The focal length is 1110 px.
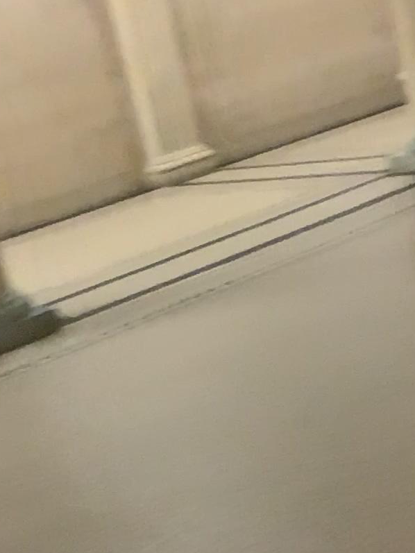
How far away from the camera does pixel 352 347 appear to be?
14.9 ft

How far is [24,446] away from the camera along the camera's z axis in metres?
4.37

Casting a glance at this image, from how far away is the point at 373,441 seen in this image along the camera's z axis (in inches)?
141

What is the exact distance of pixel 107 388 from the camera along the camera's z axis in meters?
4.81

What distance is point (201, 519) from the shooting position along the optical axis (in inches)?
131

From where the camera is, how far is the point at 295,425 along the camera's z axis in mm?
3886
